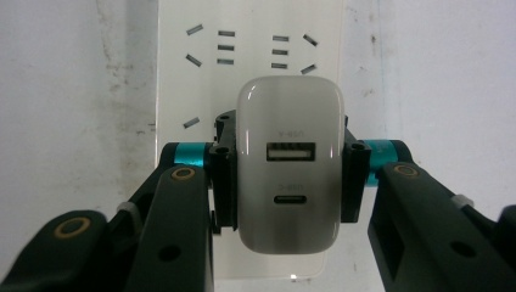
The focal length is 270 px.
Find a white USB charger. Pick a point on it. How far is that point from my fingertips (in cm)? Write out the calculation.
Where the fingertips would meet: at (278, 166), depth ≈ 11.2 cm
White USB charger: at (287, 164), depth ≈ 8.0 cm
Forward = object depth - fingertip depth = 8.0 - 11.2 = -3.2 cm
Right of the fingertips ≈ 0.0 cm
Down from the fingertips ≈ -0.3 cm
Straight-line distance = √(forward² + right² + down²) = √((-3.2)² + 0.0² + (-0.3)²) = 3.2 cm
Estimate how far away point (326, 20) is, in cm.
12.3
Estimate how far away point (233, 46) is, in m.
0.12
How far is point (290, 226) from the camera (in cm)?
8.3
